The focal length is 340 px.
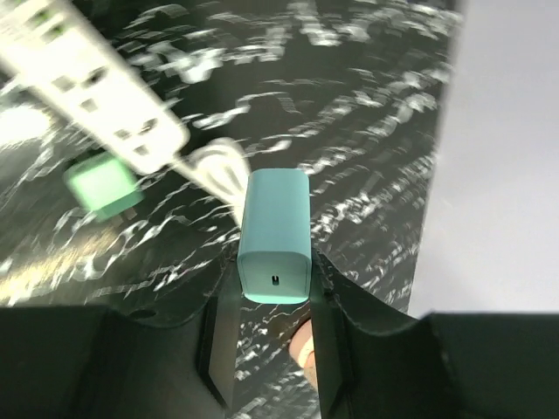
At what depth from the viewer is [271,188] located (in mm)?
139

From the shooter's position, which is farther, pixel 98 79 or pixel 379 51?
pixel 379 51

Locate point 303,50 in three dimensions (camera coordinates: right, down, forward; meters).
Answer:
(0.024, -0.173, 0.360)

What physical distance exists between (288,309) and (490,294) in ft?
1.39

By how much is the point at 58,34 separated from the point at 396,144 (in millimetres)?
463

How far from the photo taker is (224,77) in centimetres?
32.1

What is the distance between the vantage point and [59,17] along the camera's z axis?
20.7 cm

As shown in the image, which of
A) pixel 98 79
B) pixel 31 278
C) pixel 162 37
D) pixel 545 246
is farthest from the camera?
pixel 545 246

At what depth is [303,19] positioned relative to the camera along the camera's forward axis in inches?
13.55

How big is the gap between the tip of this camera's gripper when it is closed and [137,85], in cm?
18.4

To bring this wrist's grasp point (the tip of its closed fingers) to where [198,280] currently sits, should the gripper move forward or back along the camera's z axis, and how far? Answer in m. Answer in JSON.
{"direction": "back", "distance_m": 0.048}

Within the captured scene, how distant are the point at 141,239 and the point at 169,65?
0.17m

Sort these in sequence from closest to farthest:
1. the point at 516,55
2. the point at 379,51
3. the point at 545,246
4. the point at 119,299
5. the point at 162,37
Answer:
the point at 162,37, the point at 119,299, the point at 379,51, the point at 516,55, the point at 545,246

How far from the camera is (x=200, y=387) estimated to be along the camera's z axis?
2.39 inches

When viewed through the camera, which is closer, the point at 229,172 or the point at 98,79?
the point at 98,79

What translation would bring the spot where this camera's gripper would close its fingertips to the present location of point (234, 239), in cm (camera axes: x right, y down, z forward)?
(-5.5, 1.4, 27.0)

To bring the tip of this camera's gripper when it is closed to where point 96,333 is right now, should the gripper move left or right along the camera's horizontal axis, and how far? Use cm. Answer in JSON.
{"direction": "left", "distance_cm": 1.6}

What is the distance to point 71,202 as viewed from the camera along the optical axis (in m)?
0.29

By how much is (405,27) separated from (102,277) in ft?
1.53

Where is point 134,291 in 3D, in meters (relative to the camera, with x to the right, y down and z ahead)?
(-0.157, 0.085, 0.363)

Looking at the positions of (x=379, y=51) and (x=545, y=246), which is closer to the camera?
(x=379, y=51)

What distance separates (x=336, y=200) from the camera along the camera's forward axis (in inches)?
20.10

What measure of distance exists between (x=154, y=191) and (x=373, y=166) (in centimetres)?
33.8

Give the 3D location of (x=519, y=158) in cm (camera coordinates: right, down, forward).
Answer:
(36.6, -8.4, 51.8)

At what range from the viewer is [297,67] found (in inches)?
14.39

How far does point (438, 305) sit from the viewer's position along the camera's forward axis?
32.05 inches

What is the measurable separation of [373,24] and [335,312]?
1.377ft
